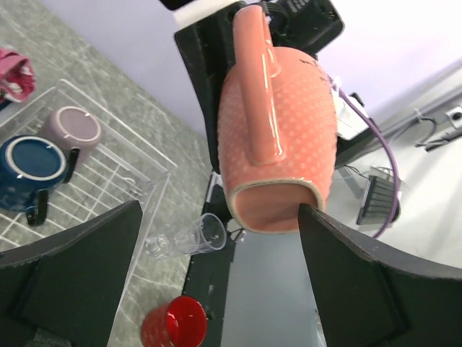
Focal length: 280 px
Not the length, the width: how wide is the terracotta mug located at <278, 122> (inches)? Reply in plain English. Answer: The real width of the terracotta mug located at <278, 122> is roughly 2.7 in.
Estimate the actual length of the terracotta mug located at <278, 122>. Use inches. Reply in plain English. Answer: In the real world, the longest dimension of the terracotta mug located at <278, 122> is about 4.4 in.
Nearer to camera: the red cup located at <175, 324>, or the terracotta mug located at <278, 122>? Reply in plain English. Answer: Looking at the red cup located at <175, 324> and the terracotta mug located at <278, 122>, what sits nearer the lens is the terracotta mug.
